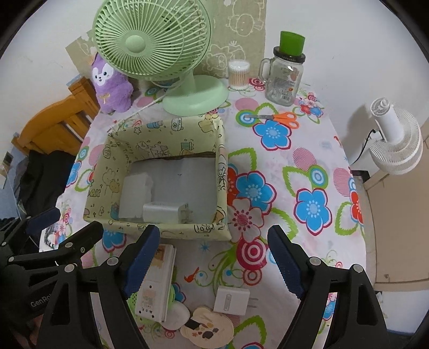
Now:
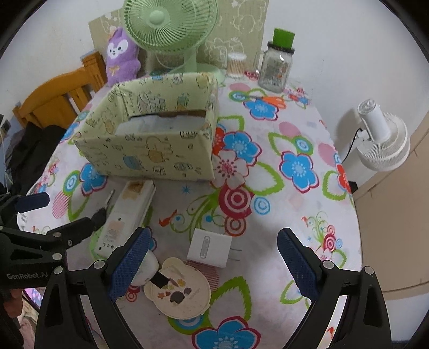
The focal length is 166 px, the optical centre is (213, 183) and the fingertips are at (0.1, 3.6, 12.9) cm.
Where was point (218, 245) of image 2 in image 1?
[238, 299]
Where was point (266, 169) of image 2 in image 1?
[281, 216]
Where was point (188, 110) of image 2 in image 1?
[194, 153]
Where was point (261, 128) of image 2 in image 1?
[274, 162]
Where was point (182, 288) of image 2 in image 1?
[211, 328]
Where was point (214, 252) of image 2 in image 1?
[235, 305]
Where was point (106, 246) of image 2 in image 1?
[145, 310]
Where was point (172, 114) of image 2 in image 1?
[177, 157]
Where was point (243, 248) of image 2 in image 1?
[259, 297]
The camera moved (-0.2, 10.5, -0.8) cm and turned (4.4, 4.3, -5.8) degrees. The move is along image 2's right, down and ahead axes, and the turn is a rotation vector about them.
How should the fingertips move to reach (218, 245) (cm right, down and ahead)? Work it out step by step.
Same point in image 1: (238, 299)
Lens distortion: too large to triangulate
Depth by eye: about 17.9 cm
Right of the camera: about 0.6 cm
Down from the camera: about 7.0 cm
Offset = (right, down, depth) - fingertips = (0.6, 7.0, 17.9) - (0.1, 3.6, 12.9) = (0.5, 3.4, 5.0) cm
Between the fingers? no
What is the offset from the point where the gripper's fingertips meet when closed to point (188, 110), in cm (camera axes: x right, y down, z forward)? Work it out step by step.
Same point in image 1: (194, 153)
Lens distortion: too large to triangulate
Depth by eye: about 29.1 cm
Right of the camera: about -4.8 cm
Down from the camera: about -14.0 cm
Offset = (right, down, depth) - fingertips = (-4.8, -14.0, 29.1) - (0.1, 3.6, 12.9) = (-4.9, -17.6, 16.2) cm
Between the fingers? no
